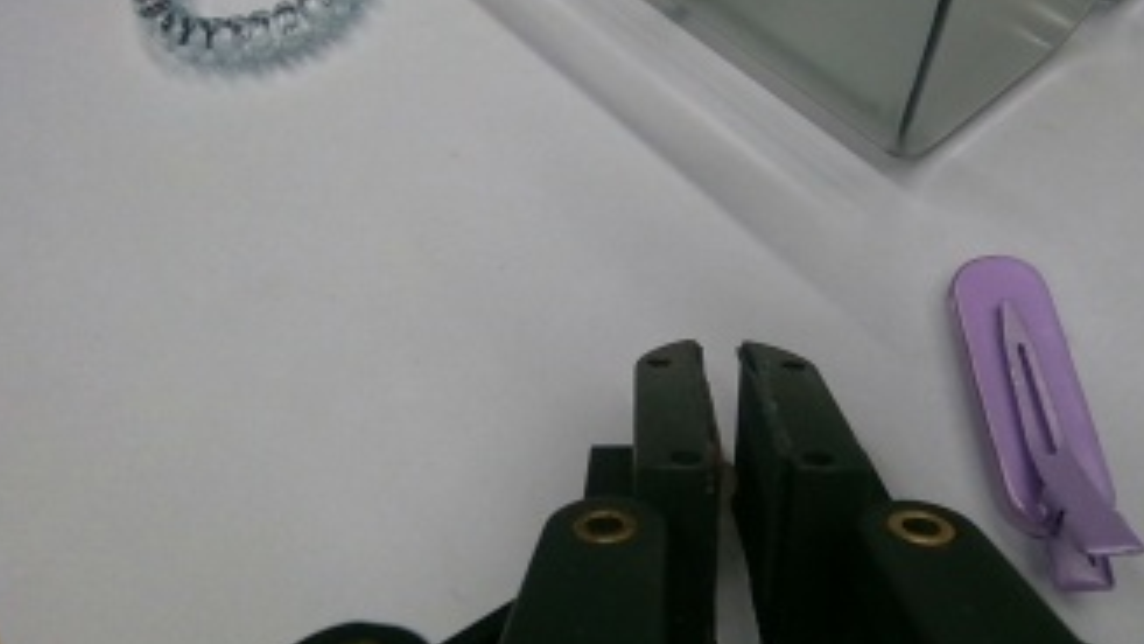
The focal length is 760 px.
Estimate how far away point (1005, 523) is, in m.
0.106
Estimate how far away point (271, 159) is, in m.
0.147
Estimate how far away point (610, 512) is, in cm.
7.1
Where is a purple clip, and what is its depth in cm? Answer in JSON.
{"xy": [1040, 428], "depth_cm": 10.6}
